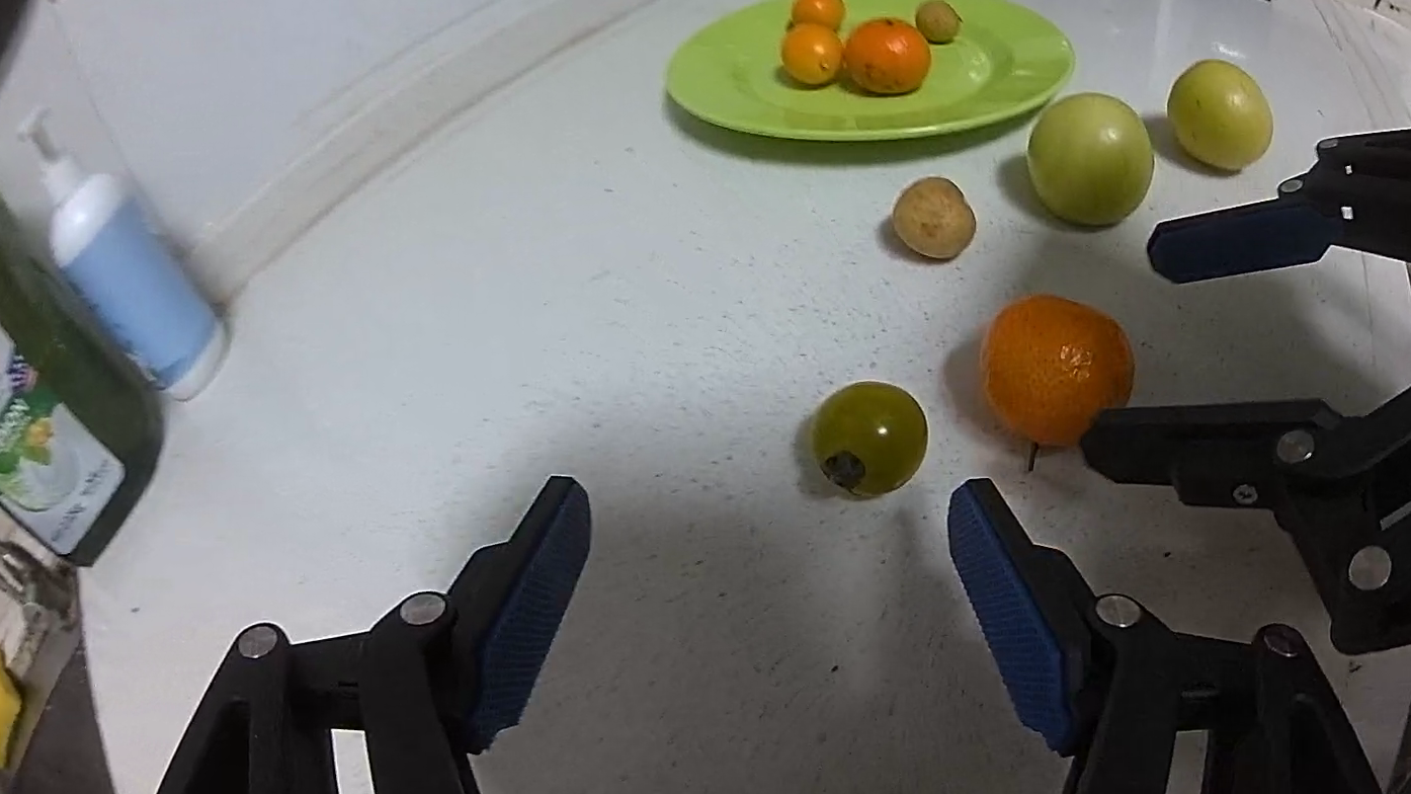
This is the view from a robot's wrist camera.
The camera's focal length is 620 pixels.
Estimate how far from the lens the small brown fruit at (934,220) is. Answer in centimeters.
About 19.4 cm.

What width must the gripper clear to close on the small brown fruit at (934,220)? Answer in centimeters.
Roughly 2.7 cm.

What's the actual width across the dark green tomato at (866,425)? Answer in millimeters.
I'd put it at 28 mm.

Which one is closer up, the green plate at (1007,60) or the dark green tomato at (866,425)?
That's the dark green tomato.

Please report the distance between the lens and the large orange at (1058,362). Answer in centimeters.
Looks like 13.2 cm.

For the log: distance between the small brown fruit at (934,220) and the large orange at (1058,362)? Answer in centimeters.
Approximately 7.6 cm.

